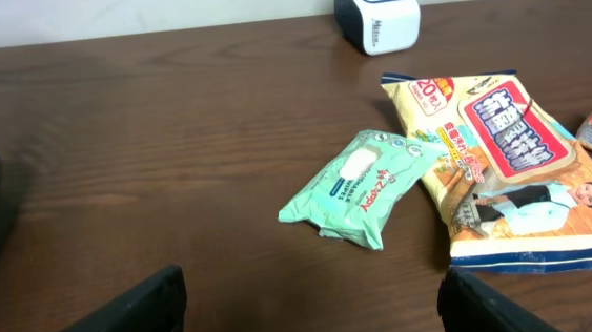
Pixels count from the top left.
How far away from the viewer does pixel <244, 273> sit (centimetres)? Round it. 24
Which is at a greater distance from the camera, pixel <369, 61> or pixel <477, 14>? pixel <477, 14>
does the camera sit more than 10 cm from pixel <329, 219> Yes.
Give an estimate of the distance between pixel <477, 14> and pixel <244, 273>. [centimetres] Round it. 59
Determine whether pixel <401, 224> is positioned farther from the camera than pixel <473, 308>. Yes.
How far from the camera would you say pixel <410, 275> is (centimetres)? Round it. 23
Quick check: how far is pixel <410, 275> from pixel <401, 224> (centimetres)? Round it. 4
